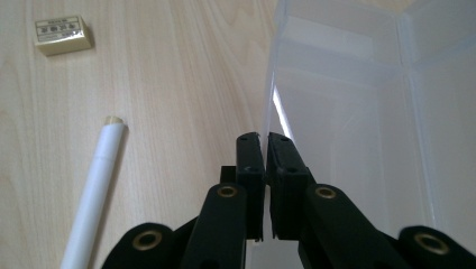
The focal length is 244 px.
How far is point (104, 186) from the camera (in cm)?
14.6
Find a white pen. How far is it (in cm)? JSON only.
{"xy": [95, 197], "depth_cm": 14.1}
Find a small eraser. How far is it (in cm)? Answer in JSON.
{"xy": [61, 35], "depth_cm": 17.1}
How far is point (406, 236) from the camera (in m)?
0.055
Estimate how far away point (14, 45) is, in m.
0.176
